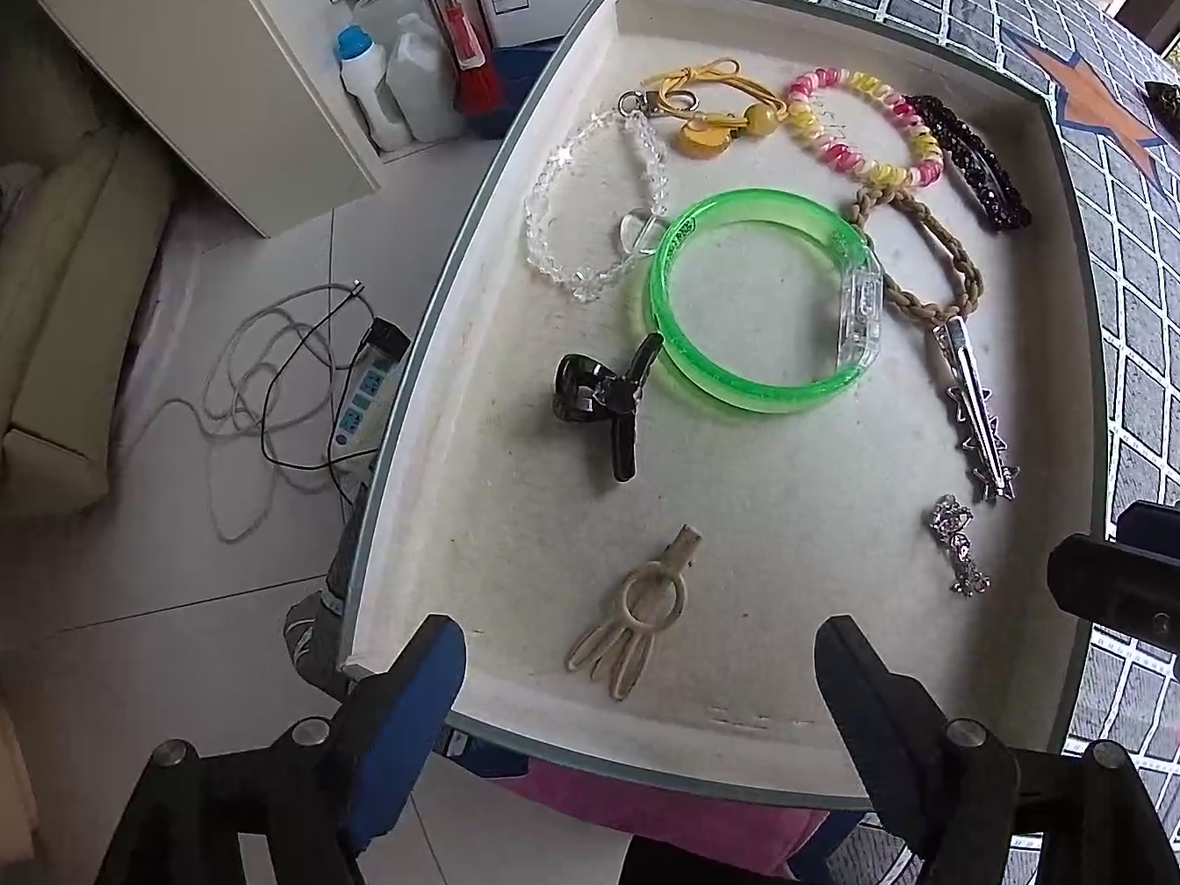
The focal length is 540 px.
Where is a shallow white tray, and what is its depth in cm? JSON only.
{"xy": [499, 521], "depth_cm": 16.2}
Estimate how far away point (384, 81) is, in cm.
68.9
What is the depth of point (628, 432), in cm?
15.3
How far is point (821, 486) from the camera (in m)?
0.160
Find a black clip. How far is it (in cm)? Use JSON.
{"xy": [591, 391], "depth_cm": 14.8}
